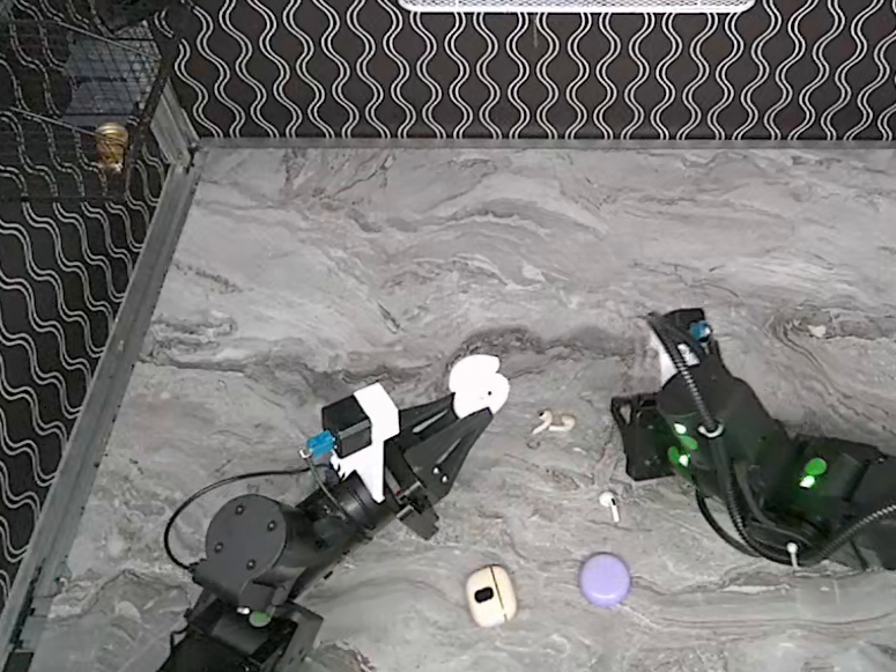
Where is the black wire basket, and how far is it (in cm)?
(59, 56), 95.6 cm
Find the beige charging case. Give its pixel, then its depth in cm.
(494, 582), 83.1 cm
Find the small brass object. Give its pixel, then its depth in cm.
(111, 135), 83.1 cm
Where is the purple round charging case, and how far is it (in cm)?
(605, 578), 84.0 cm
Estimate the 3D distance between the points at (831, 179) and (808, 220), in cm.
9.0
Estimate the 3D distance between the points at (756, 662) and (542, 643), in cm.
20.1
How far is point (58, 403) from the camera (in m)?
0.98
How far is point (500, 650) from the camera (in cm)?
81.8
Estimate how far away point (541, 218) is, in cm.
114.9
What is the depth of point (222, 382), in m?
0.99
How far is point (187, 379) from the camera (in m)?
1.00
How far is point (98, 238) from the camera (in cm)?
106.9
